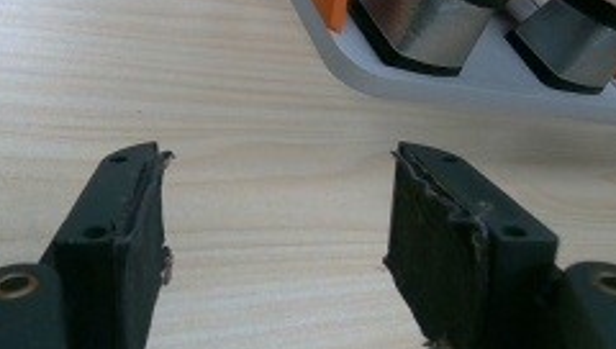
Operator: What's the z-distance of pixel x=512, y=334 from the camera (mm)? Digits only.
Robot: 78
Operator: Which lies at a shorter distance from the camera: pixel x=263, y=116 or the shoe rack at x=445, y=80?
Robot: pixel x=263, y=116
Operator: Determine the distance from the shoe rack at x=445, y=80 to pixel x=512, y=334. I need it in mm. Digits only.
Robot: 228
Operator: Can you tell if pixel x=116, y=155 is more than 50 mm away from the camera?
Robot: Yep
Operator: Who's farther from the camera here, pixel x=111, y=19 or pixel x=42, y=137?
Robot: pixel x=111, y=19
